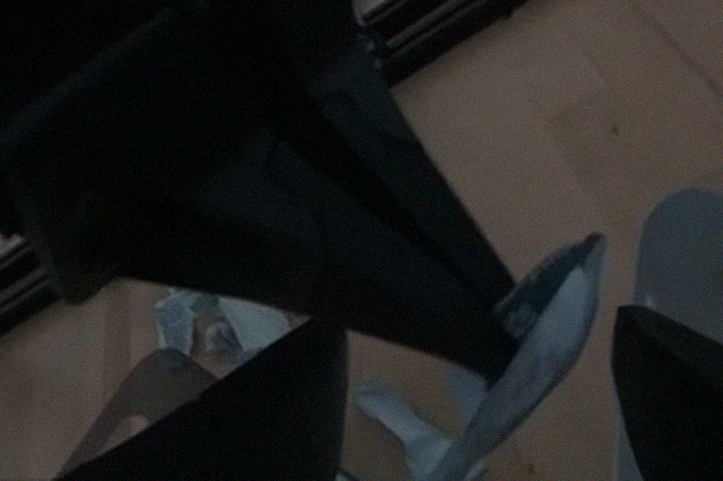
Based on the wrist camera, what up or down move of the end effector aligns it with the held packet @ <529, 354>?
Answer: 0.3 cm down
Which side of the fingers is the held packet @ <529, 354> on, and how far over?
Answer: 0.8 cm right
